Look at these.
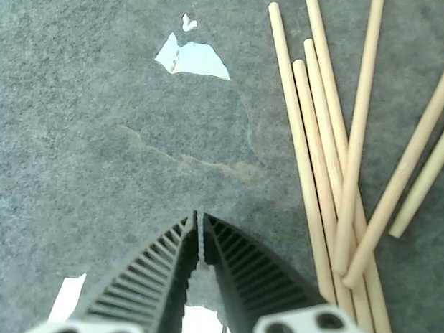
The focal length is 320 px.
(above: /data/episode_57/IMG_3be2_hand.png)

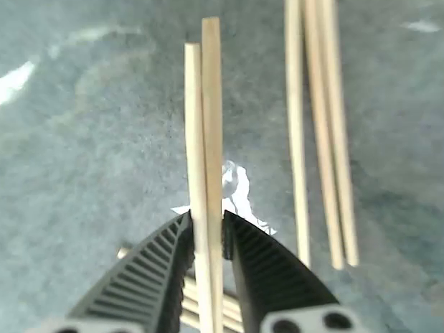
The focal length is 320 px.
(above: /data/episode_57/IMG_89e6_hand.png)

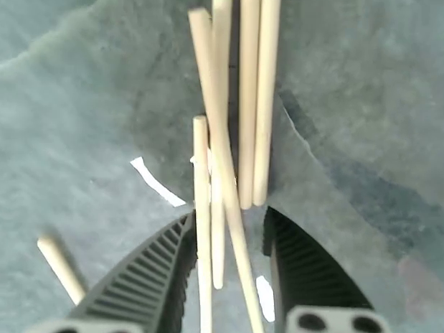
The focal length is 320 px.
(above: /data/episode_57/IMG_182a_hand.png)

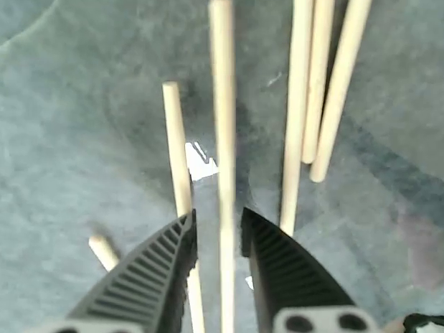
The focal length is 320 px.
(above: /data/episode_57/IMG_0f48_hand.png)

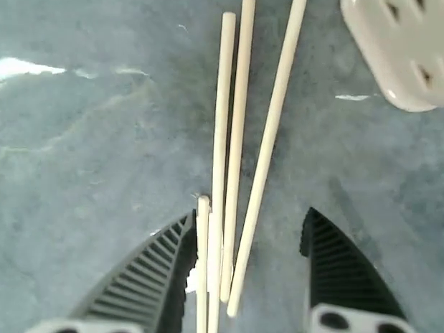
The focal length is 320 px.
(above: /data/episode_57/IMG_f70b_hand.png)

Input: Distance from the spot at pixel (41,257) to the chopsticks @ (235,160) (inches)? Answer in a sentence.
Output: They're about 4.7 in apart.
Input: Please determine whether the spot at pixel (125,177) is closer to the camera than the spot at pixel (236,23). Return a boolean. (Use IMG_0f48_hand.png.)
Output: False
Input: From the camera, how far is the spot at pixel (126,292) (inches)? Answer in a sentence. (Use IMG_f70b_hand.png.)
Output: Its depth is about 3.4 in.
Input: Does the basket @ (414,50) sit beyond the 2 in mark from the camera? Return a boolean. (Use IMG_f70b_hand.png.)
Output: True
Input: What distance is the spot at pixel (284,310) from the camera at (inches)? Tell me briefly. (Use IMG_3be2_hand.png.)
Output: Somewhere near 3.1 in.
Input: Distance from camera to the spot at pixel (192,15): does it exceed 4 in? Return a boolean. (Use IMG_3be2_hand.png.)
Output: True
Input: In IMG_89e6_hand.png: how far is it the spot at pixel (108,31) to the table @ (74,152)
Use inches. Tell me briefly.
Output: Around 2.5 in.
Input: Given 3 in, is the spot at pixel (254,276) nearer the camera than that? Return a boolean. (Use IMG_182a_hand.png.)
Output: False
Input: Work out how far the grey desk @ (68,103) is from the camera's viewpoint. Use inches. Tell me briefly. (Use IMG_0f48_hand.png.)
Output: Roughly 4.0 in from the viewpoint.
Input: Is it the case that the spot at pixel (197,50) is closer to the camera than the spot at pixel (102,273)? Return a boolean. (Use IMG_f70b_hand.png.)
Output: True
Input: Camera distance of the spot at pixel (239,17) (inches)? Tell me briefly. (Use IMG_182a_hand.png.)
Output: 3.9 in, roughly.
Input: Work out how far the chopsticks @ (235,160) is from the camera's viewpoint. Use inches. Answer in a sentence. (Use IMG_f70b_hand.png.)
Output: It's 6.3 in away.
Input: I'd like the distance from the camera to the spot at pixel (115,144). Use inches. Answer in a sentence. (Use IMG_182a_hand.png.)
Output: The depth is 4.6 in.
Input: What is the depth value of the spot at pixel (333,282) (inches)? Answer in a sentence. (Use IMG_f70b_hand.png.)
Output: The camera is 3.4 in from the spot at pixel (333,282).
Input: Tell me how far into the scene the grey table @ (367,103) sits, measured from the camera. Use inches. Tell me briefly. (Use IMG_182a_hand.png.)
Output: Looks like 4.6 in.
